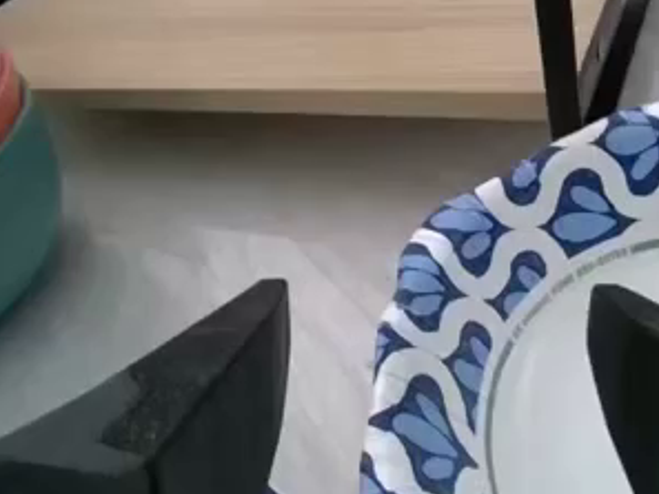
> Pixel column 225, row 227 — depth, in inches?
Close to 12.0 inches.
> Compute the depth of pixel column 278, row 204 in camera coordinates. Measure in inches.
Somewhere near 11.9 inches.
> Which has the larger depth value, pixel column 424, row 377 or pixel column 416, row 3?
It would be pixel column 416, row 3.
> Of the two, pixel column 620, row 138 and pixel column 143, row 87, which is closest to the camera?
Pixel column 620, row 138 is nearer the lens.
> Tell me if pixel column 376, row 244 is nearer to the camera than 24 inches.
yep
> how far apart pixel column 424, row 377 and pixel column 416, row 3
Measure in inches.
About 6.8 inches apart.
